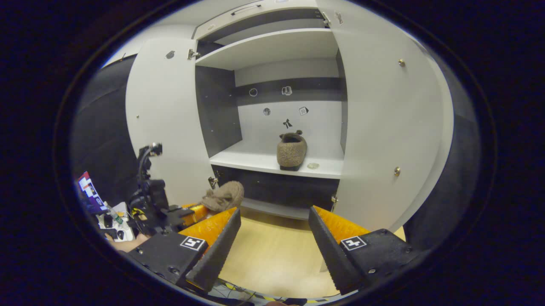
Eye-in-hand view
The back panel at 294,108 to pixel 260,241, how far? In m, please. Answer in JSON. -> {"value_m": 0.655}
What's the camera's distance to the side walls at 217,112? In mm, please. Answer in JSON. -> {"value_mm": 527}
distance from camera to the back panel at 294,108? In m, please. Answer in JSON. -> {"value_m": 0.574}
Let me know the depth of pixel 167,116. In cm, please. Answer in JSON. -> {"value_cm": 29.3}
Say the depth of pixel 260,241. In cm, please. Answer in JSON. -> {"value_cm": 43.6}
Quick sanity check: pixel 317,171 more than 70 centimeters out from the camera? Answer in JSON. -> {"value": false}
